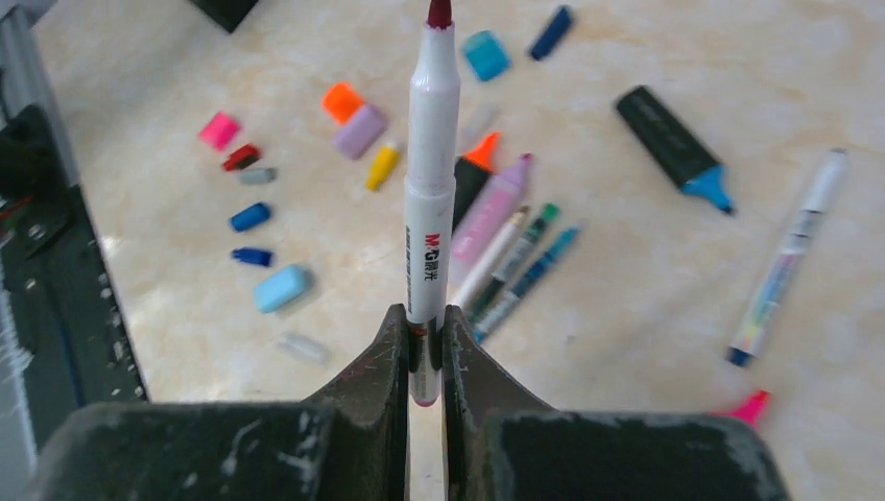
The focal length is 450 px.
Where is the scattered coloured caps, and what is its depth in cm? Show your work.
Position in the image: (281, 287)
Opposite edges: (254, 302), (306, 273)
Size in the image = √((306 - 254)² + (302 - 273)²) = 60 px
Real size ≈ 4.5 cm
Distance from the camera = focal length × real size / size in the image = 450 × 4.5 / 60 = 33.8 cm
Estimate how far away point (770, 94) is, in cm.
26.9
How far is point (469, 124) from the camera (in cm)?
33.4
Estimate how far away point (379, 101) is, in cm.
36.8
